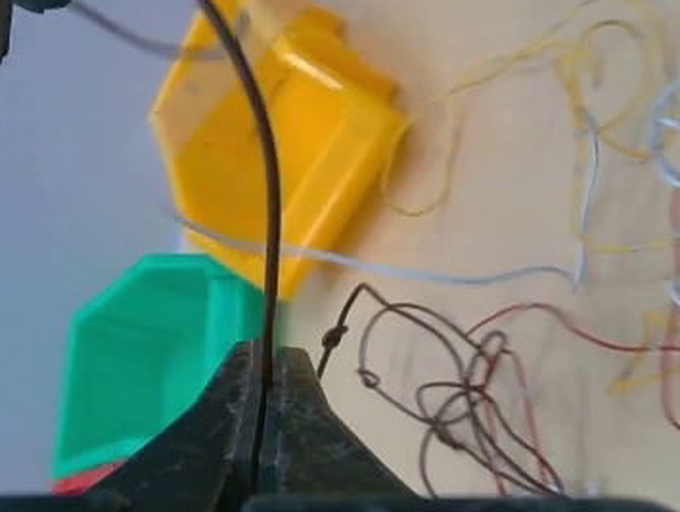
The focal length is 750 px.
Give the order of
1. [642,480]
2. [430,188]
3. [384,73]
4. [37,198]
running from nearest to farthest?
[642,480] < [430,188] < [384,73] < [37,198]

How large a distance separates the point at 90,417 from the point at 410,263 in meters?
0.285

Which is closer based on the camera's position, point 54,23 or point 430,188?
point 430,188

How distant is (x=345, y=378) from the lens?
387 millimetres

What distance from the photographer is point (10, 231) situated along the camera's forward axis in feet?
1.797

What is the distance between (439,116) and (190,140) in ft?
0.596

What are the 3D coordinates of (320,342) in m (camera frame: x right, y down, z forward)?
(-0.011, 0.047, 0.410)

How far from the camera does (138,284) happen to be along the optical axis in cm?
46.6

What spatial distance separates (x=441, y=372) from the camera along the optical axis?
13.01 inches

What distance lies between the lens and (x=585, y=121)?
297 mm

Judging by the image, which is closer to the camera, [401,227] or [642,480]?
[642,480]

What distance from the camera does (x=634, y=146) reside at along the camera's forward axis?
10.87 inches

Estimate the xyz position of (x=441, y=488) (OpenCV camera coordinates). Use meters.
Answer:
(0.042, 0.098, 0.315)

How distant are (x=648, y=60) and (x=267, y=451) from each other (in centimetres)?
24.4

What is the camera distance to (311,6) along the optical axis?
447 millimetres

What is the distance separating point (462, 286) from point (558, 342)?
0.059 metres

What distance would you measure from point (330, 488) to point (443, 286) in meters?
0.268

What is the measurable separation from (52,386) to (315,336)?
0.263 metres

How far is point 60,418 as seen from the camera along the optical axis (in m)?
0.512

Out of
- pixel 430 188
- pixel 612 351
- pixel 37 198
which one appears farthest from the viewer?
pixel 37 198

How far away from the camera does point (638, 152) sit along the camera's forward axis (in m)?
0.274

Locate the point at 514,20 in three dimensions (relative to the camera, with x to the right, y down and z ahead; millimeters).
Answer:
(78, -106, 343)

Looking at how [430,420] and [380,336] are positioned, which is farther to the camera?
[380,336]
